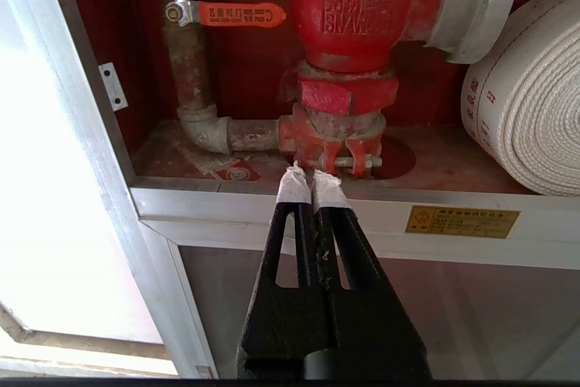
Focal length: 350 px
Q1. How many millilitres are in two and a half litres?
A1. 2,500 millilitres

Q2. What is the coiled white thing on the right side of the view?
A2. A rolled-up hose

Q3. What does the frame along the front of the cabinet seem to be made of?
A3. It seems to be made of silvery metal.

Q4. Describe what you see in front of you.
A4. My gripper, with white wrapping on its black fingertips, points at an open cabinet with a red interior. Inside are a red valve, some worn pipes, a lever with an orange-red handle, and a rolled-up white hose on the right. A metal frame runs along the cabinet's front edge, with a small gold-coloured label on it.

